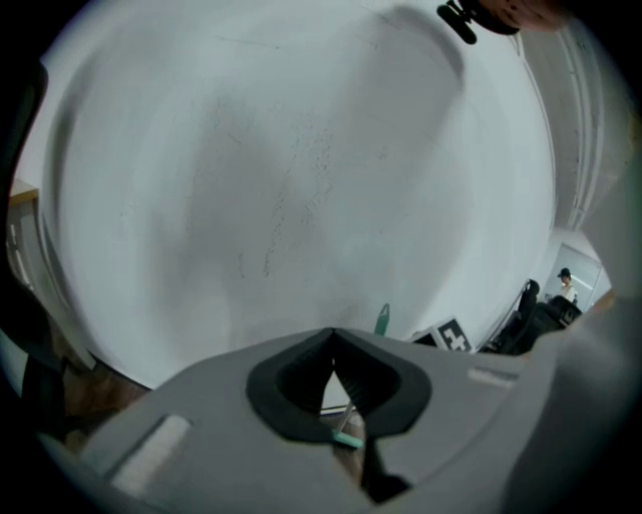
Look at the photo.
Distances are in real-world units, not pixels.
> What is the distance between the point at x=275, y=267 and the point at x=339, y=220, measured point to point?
roughly 3.9 inches
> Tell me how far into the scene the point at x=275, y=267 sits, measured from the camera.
Around 7.3 inches.
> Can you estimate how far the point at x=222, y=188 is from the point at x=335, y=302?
That's roughly 8.5 inches.
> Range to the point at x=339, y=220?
Around 7.1 inches.
